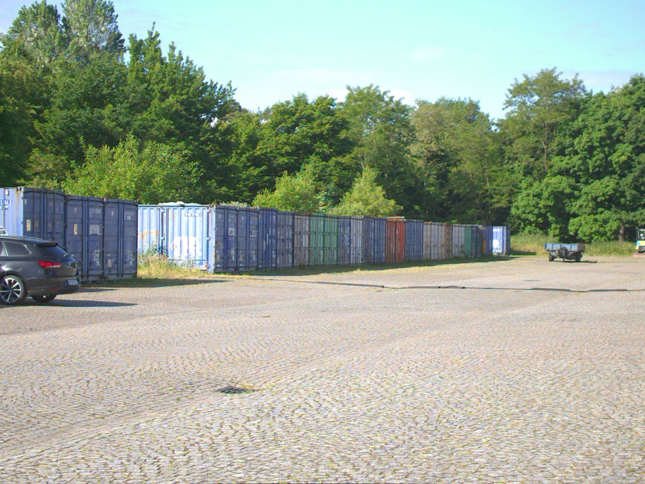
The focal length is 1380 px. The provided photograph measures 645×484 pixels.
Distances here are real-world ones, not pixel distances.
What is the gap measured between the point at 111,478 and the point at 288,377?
7.30 m

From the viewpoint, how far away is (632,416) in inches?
468

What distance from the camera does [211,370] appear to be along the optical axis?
16.4m

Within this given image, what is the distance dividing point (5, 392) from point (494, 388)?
501cm

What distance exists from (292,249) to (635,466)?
50159mm

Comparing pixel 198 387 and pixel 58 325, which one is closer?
pixel 198 387

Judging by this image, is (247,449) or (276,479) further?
(247,449)

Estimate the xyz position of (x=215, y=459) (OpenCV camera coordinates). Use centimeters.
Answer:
(-75, 152, 972)

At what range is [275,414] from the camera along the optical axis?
12.5 meters

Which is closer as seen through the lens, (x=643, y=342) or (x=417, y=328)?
(x=643, y=342)

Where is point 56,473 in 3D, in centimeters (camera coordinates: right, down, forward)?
(-174, 151, 903)

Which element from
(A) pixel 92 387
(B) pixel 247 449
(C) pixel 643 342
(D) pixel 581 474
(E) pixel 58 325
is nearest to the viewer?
(D) pixel 581 474

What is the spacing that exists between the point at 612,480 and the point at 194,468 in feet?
9.07

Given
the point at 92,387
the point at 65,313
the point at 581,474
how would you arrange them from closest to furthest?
1. the point at 581,474
2. the point at 92,387
3. the point at 65,313

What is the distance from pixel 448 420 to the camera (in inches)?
466

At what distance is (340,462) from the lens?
374 inches

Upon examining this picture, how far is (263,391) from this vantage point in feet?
49.6

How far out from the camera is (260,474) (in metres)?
9.05

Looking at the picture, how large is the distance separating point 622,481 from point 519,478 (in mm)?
637

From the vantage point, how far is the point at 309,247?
2418 inches

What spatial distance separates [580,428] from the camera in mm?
11139

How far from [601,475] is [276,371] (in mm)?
8431

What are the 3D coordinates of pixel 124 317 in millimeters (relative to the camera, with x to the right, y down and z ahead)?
(-3849, 1457, 26829)
